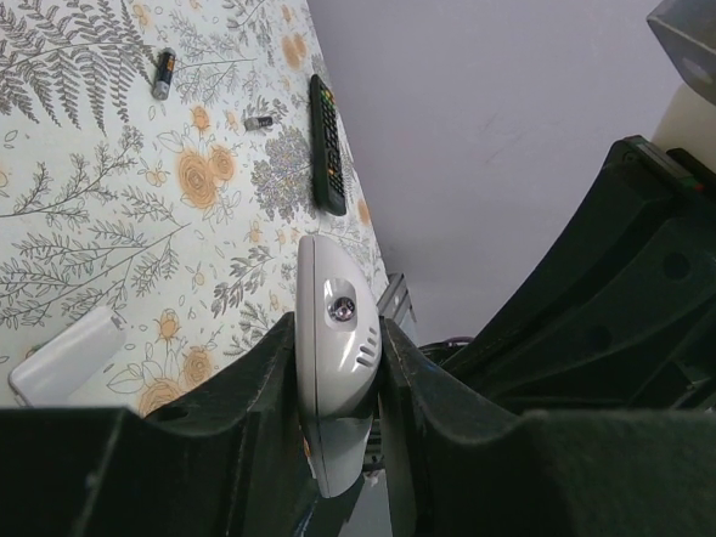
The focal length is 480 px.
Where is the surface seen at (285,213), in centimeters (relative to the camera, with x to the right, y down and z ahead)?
(-7.4, -5.6, 48.0)

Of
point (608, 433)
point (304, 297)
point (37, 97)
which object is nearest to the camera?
point (608, 433)

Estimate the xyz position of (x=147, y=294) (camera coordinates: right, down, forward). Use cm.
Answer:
(-13.2, 1.6, 29.4)

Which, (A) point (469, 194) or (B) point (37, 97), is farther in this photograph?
(A) point (469, 194)

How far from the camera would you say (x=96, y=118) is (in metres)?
0.281

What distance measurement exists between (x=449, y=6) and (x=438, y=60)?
0.223ft

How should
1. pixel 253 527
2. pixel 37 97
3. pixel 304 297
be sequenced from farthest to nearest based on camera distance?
pixel 37 97, pixel 304 297, pixel 253 527

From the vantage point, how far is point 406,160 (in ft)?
2.402

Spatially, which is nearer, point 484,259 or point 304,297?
point 304,297

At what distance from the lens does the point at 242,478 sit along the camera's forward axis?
6.1 centimetres

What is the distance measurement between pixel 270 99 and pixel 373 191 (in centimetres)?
29.7

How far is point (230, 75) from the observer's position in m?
0.430

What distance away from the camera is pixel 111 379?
0.259m

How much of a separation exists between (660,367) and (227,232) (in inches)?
12.28

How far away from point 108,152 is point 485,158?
54.2 centimetres

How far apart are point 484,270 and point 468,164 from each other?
6.68 inches

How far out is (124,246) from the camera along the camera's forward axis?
0.931 ft

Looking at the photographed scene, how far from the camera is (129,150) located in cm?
30.2

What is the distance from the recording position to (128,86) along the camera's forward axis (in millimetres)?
309

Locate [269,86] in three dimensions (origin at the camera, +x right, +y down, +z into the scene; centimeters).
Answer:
(-9.3, -19.0, 49.6)

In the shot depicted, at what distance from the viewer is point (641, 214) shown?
5.69 inches

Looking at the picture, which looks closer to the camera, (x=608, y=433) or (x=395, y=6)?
(x=608, y=433)

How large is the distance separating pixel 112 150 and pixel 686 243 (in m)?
0.295
